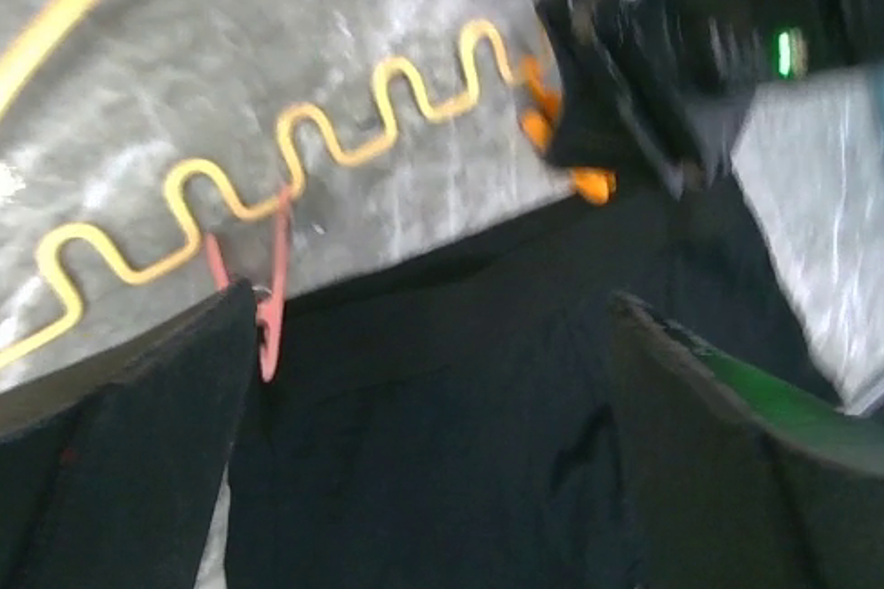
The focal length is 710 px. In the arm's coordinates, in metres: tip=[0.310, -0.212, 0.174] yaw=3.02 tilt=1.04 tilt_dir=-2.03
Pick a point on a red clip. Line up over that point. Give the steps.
Red clip: at (269, 316)
Spot straight below the gripper: (252, 287)
Gap right in the picture: about 0.005 m
Gap up in the picture: about -0.011 m
Picture right, in the arm's axes = (cos(yaw), sin(yaw)) = (cos(3.02), sin(3.02)) = (-0.993, 0.121)
Picture up, in the arm's axes = (-sin(yaw), cos(yaw)) = (-0.121, -0.993)
Move = gap right * picture right + gap up * picture up = 0.005 * (-0.993, 0.121) + (-0.011) * (-0.121, -0.993) = (-0.004, 0.012) m
New position = tip + move = (0.310, -0.212) + (-0.004, 0.012) = (0.306, -0.200) m
Length of the move = sqrt((-0.004)^2 + 0.012^2) = 0.013 m
Lined up before the move (within 0.02 m)? 0.013 < 0.02, so yes
